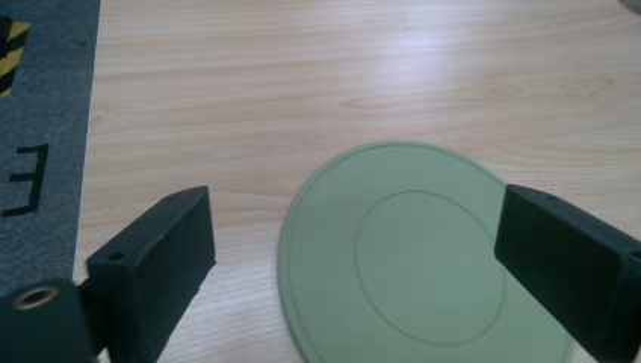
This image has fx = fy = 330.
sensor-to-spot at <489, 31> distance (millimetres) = 305
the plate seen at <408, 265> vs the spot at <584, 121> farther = spot at <584, 121>
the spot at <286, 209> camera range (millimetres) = 186
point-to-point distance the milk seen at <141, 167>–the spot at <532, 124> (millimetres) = not found
